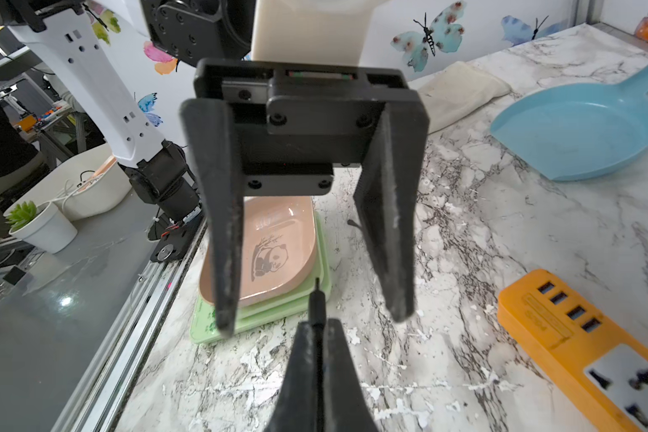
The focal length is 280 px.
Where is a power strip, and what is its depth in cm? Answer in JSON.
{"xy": [627, 390], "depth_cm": 16.8}
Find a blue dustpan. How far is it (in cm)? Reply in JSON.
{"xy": [577, 129], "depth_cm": 34.4}
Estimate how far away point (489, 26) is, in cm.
57.2
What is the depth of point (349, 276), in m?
0.327
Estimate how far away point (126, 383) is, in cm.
34.1
